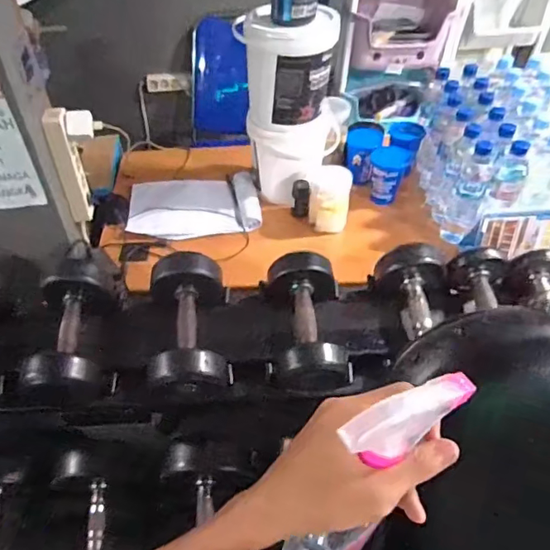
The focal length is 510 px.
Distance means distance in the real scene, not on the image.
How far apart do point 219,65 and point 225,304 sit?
6.543 feet

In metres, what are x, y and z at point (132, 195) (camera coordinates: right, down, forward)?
(-0.392, -0.211, 1.369)

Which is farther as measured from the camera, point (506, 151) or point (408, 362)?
point (506, 151)

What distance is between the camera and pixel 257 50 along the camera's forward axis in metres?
1.132

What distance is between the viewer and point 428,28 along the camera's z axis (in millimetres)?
2251

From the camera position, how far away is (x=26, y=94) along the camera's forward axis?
0.958 m

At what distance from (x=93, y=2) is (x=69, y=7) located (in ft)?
0.334

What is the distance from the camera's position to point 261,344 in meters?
0.992

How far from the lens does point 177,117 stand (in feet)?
8.137

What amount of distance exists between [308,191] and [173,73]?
138.1cm

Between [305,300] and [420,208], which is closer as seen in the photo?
[305,300]

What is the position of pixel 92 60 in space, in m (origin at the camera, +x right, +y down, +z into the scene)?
(-0.759, -0.869, 2.102)

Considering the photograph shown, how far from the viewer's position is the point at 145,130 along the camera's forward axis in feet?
7.945

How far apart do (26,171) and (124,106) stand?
144.1cm

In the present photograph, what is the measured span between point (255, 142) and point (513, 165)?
0.564 metres

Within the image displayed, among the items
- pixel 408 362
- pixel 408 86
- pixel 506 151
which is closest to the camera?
pixel 408 362

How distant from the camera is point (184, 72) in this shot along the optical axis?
2.394 meters

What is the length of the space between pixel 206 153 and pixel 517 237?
89.4 centimetres

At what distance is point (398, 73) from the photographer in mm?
2324

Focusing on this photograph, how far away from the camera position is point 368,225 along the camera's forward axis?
1.313m

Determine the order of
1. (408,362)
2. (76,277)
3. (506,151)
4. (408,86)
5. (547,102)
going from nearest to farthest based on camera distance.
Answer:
(408,362)
(76,277)
(506,151)
(547,102)
(408,86)

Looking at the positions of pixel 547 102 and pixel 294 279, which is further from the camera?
pixel 547 102

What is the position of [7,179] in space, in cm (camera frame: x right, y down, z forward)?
(-55.4, -19.6, 101.3)
